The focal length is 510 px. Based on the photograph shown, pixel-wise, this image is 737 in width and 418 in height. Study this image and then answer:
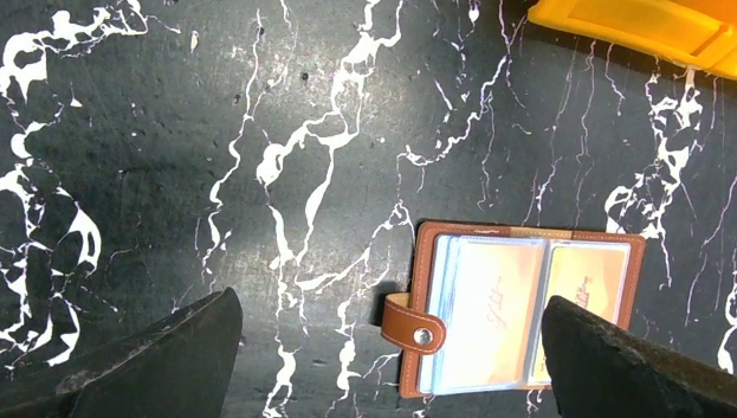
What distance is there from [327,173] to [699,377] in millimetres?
202

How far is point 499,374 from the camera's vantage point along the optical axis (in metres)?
0.299

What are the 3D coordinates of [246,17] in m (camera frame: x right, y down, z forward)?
(-0.055, -0.086, 0.240)

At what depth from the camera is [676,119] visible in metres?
0.323

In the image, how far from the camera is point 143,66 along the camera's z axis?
0.759 feet

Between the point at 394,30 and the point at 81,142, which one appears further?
the point at 394,30

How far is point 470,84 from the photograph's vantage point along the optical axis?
0.910ft

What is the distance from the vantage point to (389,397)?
29.3cm

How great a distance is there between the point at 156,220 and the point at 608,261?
261 millimetres

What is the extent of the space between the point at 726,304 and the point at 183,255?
382mm

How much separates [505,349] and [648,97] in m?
0.180

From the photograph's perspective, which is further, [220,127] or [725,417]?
[220,127]

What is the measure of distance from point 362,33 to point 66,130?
14.0 centimetres

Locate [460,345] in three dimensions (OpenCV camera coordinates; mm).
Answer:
(53, 78, 287)

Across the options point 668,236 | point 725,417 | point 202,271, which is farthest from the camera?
point 668,236

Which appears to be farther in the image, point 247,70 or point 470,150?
point 470,150

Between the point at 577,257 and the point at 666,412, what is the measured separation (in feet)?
0.799

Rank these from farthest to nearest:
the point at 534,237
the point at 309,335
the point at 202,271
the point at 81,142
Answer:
the point at 534,237 > the point at 309,335 > the point at 202,271 > the point at 81,142

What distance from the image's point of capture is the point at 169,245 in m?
0.245

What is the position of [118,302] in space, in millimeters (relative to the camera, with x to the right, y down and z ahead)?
(-117, 44, 243)

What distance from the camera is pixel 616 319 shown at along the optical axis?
0.323 metres

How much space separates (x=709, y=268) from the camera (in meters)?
0.354

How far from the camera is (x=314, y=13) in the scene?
249 millimetres
